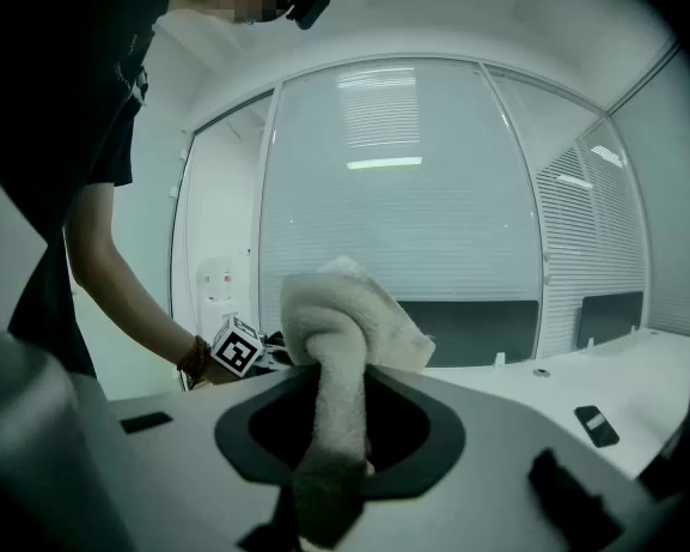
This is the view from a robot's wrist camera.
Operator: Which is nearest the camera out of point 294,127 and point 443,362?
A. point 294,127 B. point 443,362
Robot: B
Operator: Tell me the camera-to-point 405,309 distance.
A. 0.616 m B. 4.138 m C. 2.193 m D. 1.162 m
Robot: A
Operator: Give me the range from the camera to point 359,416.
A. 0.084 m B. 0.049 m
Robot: A
